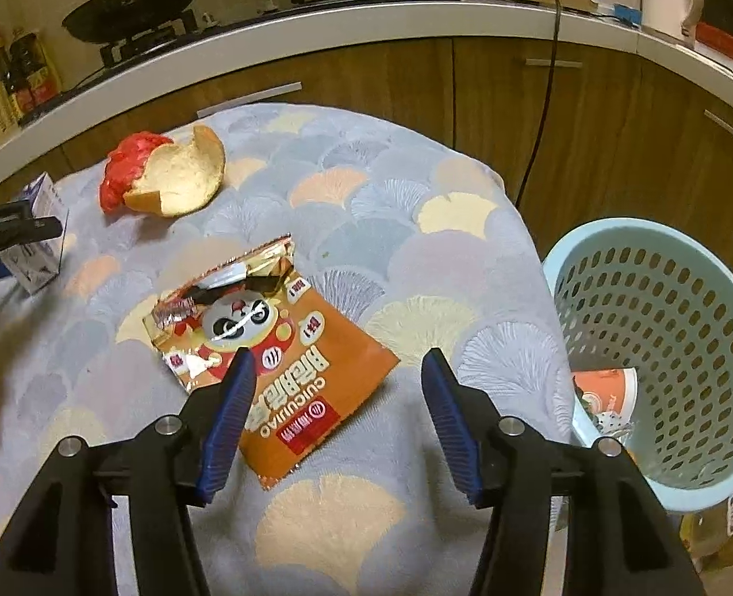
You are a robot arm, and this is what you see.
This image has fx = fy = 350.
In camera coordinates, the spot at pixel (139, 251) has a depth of 21.9 cm.
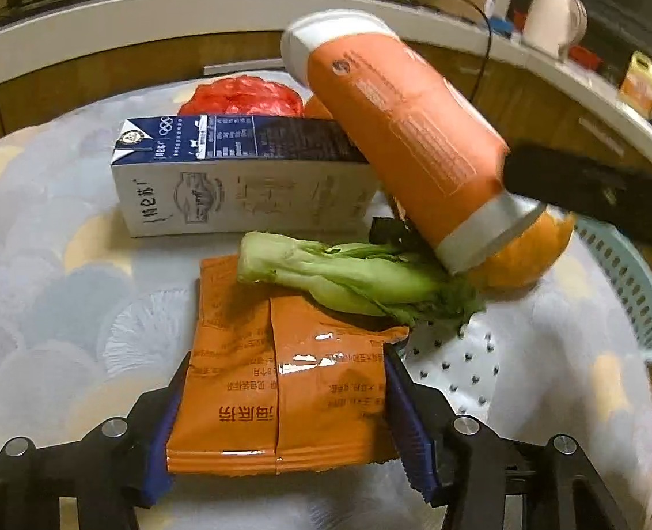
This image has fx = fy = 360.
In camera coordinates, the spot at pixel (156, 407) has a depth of 8.2 cm.
